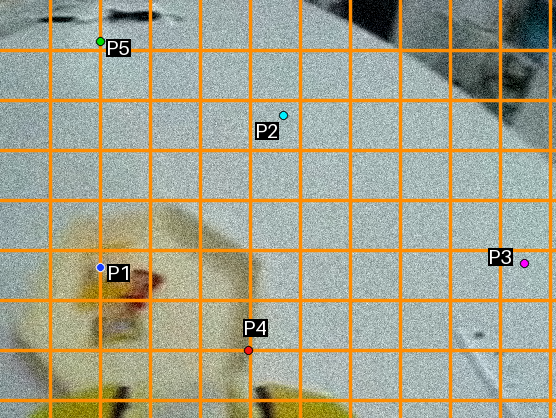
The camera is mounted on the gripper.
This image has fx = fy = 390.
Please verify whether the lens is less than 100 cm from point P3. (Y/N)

Y

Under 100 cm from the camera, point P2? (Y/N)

Y

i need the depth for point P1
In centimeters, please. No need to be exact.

32 cm

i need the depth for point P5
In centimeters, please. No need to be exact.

79 cm

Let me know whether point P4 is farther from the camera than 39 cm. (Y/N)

N

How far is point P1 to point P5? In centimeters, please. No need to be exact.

70 cm

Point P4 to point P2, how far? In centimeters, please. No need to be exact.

43 cm

